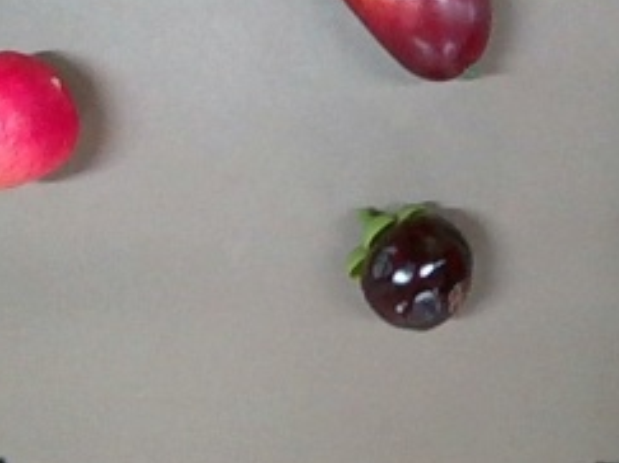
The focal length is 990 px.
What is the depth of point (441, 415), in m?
0.557
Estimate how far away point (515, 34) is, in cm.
52.1
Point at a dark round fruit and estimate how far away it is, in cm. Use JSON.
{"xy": [419, 258], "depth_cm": 49.6}
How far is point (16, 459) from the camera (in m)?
0.614
